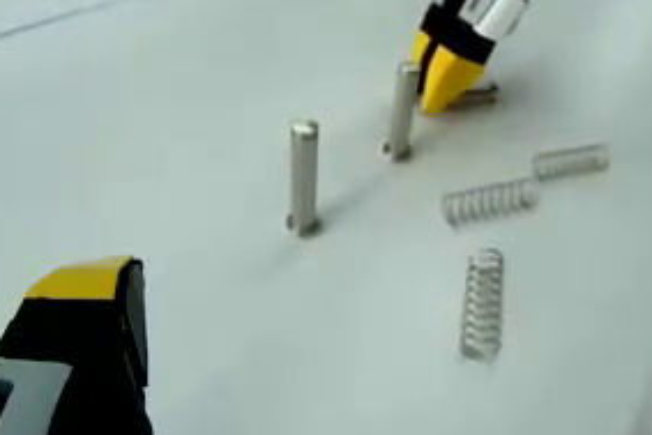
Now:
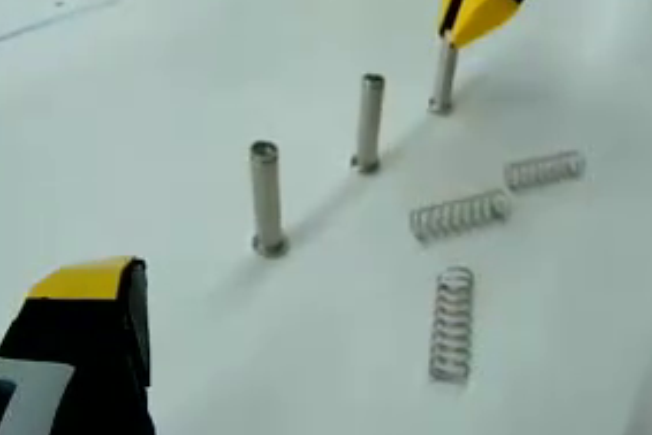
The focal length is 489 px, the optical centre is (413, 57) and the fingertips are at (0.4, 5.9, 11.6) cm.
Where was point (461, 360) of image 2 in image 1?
[492, 337]
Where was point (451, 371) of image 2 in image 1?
[480, 349]
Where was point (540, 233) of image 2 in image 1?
[566, 222]
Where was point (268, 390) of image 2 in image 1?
[293, 368]
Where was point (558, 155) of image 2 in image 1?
[585, 148]
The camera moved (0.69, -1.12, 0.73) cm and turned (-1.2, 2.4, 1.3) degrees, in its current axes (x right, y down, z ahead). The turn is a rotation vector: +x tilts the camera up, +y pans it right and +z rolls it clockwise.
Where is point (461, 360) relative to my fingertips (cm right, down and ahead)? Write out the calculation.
In image 1: (492, 337)
Lens distortion: too large to triangulate
Depth by eye ≈ 16.9 cm
Right of the camera ≈ 2.0 cm
Down from the camera ≈ 12.2 cm
Offset = (right, down, depth) − fingertips = (2.0, 12.2, 16.9) − (0.4, 5.9, 11.6) = (1.6, 6.3, 5.3) cm
Is that point where the fingertips would close? no
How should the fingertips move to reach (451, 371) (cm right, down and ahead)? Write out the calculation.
In image 1: (480, 349)
Lens distortion: too large to triangulate
Depth by eye ≈ 16.4 cm
Right of the camera ≈ 1.5 cm
Down from the camera ≈ 12.4 cm
Offset = (right, down, depth) − fingertips = (1.5, 12.4, 16.4) − (0.4, 5.9, 11.6) = (1.1, 6.5, 4.8) cm
Is that point where the fingertips would close? no
